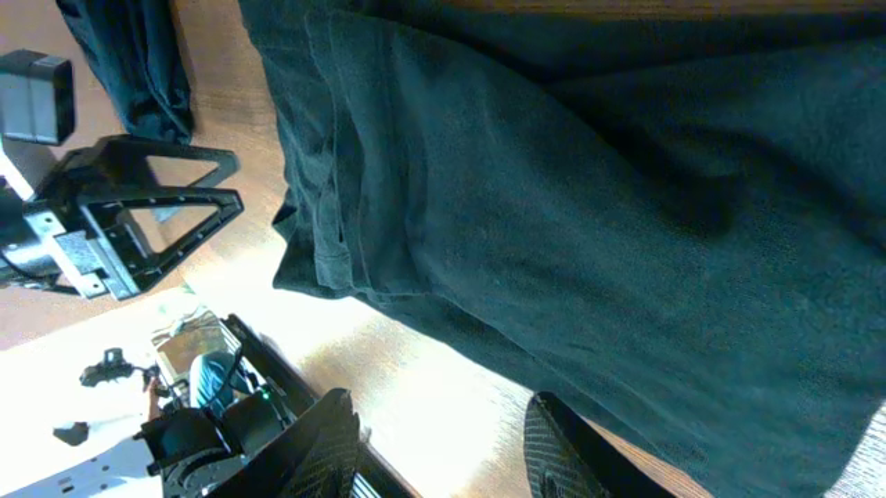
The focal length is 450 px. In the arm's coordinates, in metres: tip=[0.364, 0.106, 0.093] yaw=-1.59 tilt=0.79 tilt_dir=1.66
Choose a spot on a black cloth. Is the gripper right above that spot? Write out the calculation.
Black cloth: at (586, 192)
Where the gripper would land: (626, 266)
Offset right in the image ≈ -0.017 m
Offset up in the image ≈ 0.021 m
Image right, in the arm's axes = (cos(yaw), sin(yaw)) = (cos(-1.59), sin(-1.59)) = (-0.019, -1.000)
Image up, in the arm's axes = (-sin(yaw), cos(yaw)) = (1.000, -0.019)
Move = offset right · image right + offset up · image up = -0.017 · (-0.019, -1.000) + 0.021 · (1.000, -0.019) = (0.021, 0.017) m
New position = tip + move = (0.364, 0.106) + (0.021, 0.017) = (0.385, 0.123) m
Length of the move = √(0.021² + 0.017²) = 0.027 m
Lined up (within 0.02 m)? 0.027 ≥ 0.02, so no
